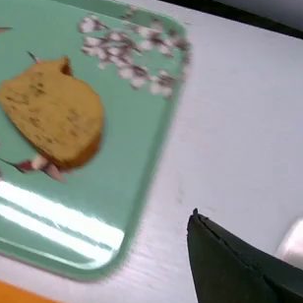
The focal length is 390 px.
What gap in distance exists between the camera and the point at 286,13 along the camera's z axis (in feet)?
1.573

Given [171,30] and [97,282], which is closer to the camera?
[97,282]

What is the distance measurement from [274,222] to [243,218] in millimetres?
32

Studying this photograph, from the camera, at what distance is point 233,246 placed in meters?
0.112

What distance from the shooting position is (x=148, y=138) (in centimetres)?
41.0

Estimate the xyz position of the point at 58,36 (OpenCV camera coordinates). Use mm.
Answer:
(-107, -131, 439)

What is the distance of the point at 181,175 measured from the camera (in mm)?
404

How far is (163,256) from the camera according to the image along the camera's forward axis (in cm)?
37.4

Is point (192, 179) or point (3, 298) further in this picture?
point (192, 179)

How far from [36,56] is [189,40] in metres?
0.170

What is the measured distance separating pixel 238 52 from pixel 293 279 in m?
0.406

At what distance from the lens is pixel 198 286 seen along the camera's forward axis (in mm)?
139

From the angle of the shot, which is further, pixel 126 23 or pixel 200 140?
pixel 126 23

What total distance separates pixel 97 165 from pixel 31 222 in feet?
0.286

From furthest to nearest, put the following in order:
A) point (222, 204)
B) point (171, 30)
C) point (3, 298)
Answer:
point (171, 30), point (222, 204), point (3, 298)

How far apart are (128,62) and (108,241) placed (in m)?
0.199

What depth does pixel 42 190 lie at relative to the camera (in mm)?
377

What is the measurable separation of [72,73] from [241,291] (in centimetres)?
36.3

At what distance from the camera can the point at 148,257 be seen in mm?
371

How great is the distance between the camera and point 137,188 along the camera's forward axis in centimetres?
39.0

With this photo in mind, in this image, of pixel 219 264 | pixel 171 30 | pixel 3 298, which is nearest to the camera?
pixel 219 264

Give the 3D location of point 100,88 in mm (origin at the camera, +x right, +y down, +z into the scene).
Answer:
(-56, -69, 423)

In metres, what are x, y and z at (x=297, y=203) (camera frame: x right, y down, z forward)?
(0.147, 0.053, 0.411)
